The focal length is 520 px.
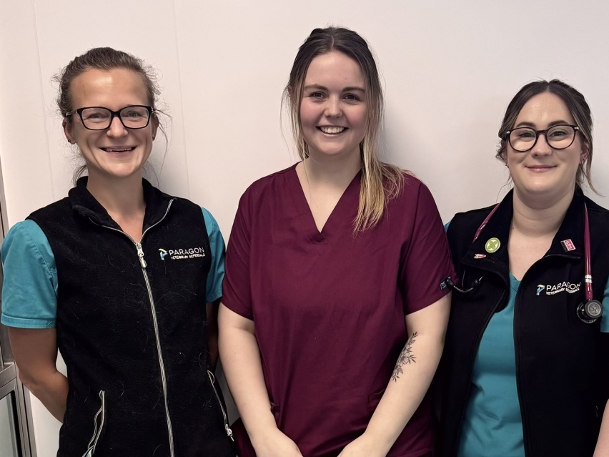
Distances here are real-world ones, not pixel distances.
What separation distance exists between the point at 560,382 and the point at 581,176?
2.01 feet

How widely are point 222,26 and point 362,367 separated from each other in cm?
105

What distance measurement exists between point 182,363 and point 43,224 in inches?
17.9

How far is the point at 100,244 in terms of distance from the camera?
1.22 metres

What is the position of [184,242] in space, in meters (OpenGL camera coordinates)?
(-0.31, -0.03, -1.32)

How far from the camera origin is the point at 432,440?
1293 millimetres

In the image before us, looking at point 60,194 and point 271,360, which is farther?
point 60,194

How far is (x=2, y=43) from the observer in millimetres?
1566

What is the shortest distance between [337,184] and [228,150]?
0.44 meters

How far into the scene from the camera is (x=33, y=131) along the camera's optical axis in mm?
1604

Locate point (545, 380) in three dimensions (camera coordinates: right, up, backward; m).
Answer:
(0.54, -0.34, -1.14)

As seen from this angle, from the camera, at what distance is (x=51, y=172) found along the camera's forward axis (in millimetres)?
1625

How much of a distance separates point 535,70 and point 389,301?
84 cm

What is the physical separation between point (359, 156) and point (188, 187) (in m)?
0.58

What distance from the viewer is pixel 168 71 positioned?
156cm

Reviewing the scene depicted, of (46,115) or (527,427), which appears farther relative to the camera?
(46,115)

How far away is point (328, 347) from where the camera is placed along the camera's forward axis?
1232 mm

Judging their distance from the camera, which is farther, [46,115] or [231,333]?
[46,115]

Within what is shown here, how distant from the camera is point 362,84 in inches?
49.0

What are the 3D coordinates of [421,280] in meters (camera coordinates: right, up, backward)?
(0.28, -0.13, -1.24)

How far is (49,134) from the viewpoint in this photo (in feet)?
5.27
